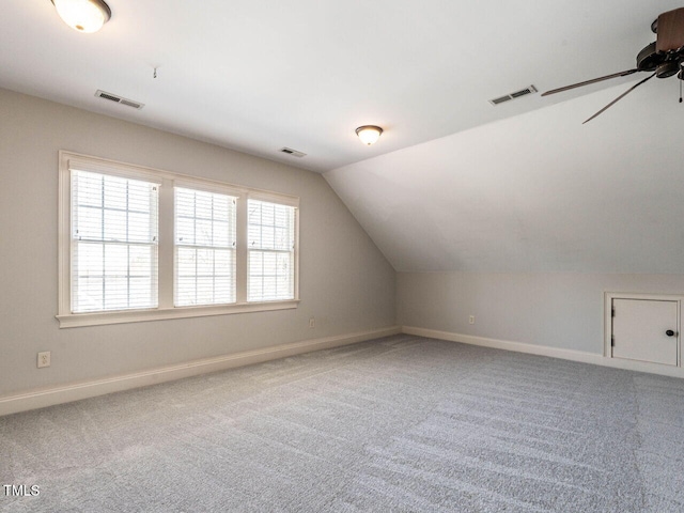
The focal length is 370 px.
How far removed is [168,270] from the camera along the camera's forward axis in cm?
381

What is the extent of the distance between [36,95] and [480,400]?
457 centimetres

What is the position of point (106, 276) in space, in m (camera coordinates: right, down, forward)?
(-2.17, 0.18, 3.42)

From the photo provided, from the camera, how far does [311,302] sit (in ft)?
17.2

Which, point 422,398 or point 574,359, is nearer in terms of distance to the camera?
point 422,398

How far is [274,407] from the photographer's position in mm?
3084

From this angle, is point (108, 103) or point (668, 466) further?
point (108, 103)

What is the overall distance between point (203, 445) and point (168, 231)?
2222mm

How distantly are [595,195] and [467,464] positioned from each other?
3.02m

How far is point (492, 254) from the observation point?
17.3 ft

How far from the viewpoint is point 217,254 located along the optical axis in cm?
423

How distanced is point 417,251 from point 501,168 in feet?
7.33

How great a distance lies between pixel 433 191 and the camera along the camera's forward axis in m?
4.69

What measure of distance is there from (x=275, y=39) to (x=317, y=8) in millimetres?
393

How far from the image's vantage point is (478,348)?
542cm

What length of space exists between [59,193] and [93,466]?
225 cm

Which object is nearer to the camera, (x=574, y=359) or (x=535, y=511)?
(x=535, y=511)

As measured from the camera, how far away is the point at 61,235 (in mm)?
3182

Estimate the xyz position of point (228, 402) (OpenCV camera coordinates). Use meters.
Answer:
(-0.97, 1.25, 3.19)

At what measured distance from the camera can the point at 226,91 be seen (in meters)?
2.99

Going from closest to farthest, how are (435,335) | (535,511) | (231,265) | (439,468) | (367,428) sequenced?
(535,511) < (439,468) < (367,428) < (231,265) < (435,335)

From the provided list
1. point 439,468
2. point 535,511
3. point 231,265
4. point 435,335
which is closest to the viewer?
point 535,511

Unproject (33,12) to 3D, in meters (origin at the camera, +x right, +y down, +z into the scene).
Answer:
(-1.71, -1.36, 2.07)
